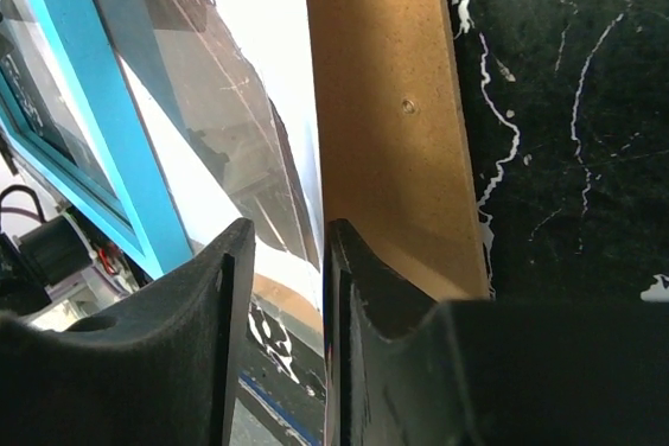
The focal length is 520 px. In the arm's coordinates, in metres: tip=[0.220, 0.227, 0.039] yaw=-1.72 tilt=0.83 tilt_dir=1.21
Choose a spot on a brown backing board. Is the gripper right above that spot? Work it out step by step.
Brown backing board: at (395, 161)
Going straight down, the gripper lands at: (335, 193)
Error right in the image ≈ 0.020 m
Error up in the image ≈ 0.024 m
Image right, in the arm's axes = (cos(yaw), sin(yaw)) = (cos(-1.72), sin(-1.72)) = (-0.149, -0.989)
Image up, in the arm's axes = (-sin(yaw), cos(yaw)) = (0.989, -0.149)
Move = error right * image right + error up * image up = 0.020 * (-0.149, -0.989) + 0.024 * (0.989, -0.149) = (0.021, -0.023) m
Target = tip + move = (0.220, 0.227) + (0.021, -0.023) = (0.241, 0.204) m
Distance to move = sqrt(0.021^2 + (-0.023)^2) = 0.031 m
Lined up (within 0.02 m)? 0.031 >= 0.02, so no
